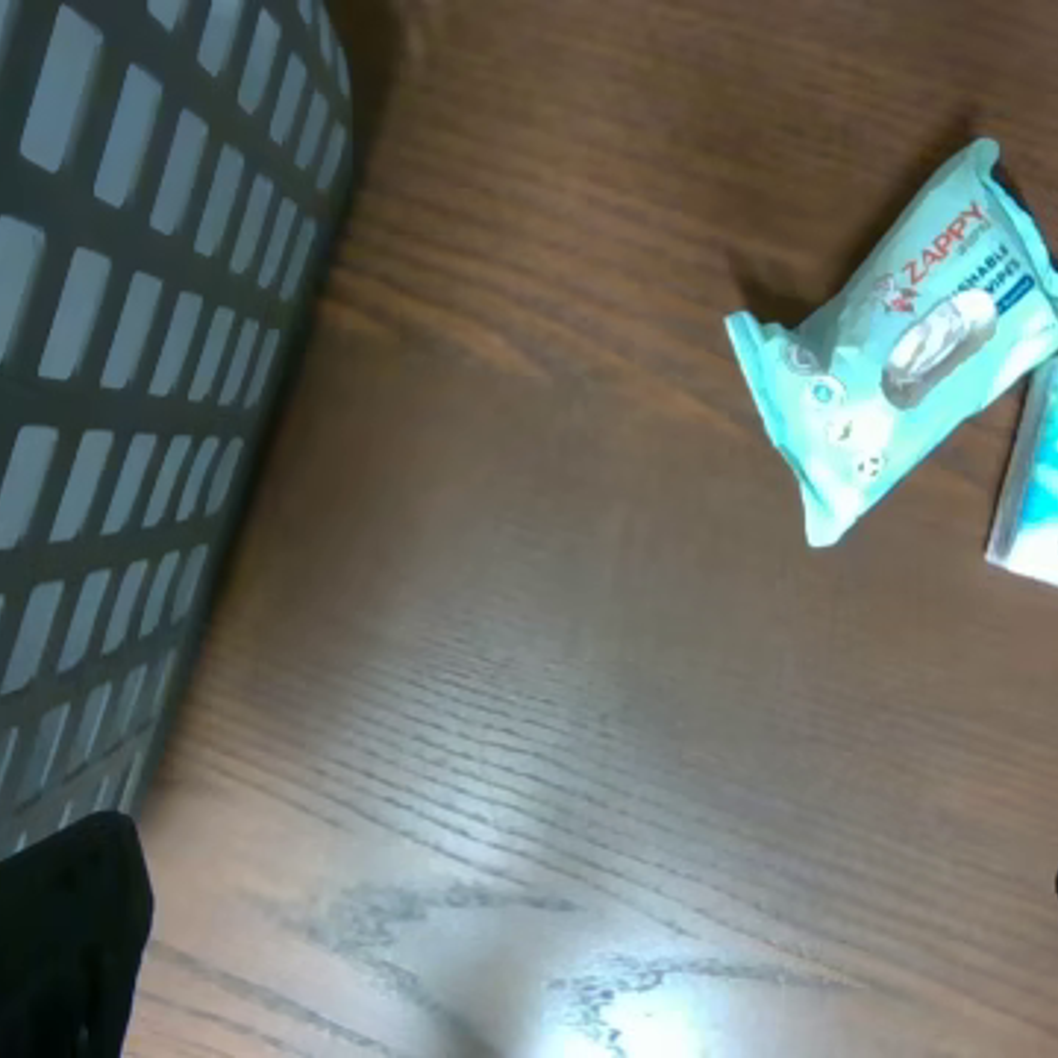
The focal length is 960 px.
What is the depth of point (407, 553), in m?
0.351
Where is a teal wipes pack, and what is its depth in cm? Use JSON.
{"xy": [956, 310], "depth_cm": 29.6}
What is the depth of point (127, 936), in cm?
9.5
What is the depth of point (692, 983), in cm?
34.9
